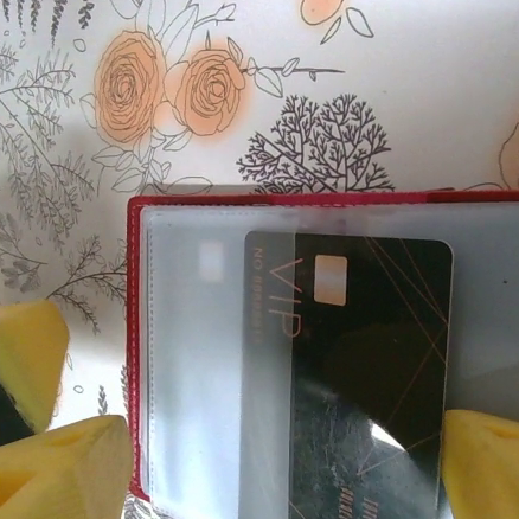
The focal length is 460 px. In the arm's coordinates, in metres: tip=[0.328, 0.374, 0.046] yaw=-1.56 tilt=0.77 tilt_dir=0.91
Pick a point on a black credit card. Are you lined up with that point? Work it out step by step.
Black credit card: pixel (371, 365)
Spot straight below the gripper: (329, 411)
Error right in the image ≈ 0.011 m
Error up in the image ≈ 0.012 m
Image right, in the arm's axes = (cos(yaw), sin(yaw)) = (cos(-1.56), sin(-1.56)) = (0.011, -1.000)
Image up, in the arm's axes = (-sin(yaw), cos(yaw)) = (1.000, 0.011)
Move = error right · image right + error up · image up = 0.011 · (0.011, -1.000) + 0.012 · (1.000, 0.011) = (0.012, -0.011) m
Goal = tip + move = (0.328, 0.374) + (0.012, -0.011) = (0.340, 0.363) m
Length of the move = √(0.012² + (-0.011)²) = 0.016 m
Lined up (within 0.02 m)? 0.016 < 0.02, so yes
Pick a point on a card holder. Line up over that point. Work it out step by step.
Card holder: pixel (395, 197)
Spot straight below the gripper: (329, 411)
Error right in the image ≈ 0.014 m
Error up in the image ≈ 0.049 m
Image right, in the arm's axes = (cos(yaw), sin(yaw)) = (cos(-1.56), sin(-1.56)) = (0.011, -1.000)
Image up, in the arm's axes = (-sin(yaw), cos(yaw)) = (1.000, 0.011)
Move = error right · image right + error up · image up = 0.014 · (0.011, -1.000) + 0.049 · (1.000, 0.011) = (0.049, -0.013) m
Goal = tip + move = (0.328, 0.374) + (0.049, -0.013) = (0.377, 0.361) m
Length of the move = √(0.049² + (-0.013)²) = 0.051 m
Lined up before moving (within 0.02 m)? 0.051 ≥ 0.02, so no
